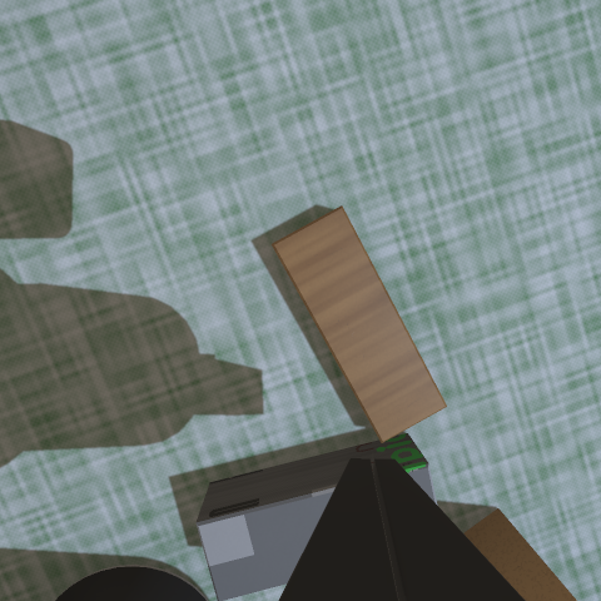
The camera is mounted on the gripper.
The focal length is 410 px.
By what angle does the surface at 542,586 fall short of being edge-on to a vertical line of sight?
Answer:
0°
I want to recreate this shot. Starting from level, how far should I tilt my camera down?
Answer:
84°
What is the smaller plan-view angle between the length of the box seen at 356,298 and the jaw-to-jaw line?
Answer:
62°
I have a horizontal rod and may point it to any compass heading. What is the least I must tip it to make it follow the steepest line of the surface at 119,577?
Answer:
90°
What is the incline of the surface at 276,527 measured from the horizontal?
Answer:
0°
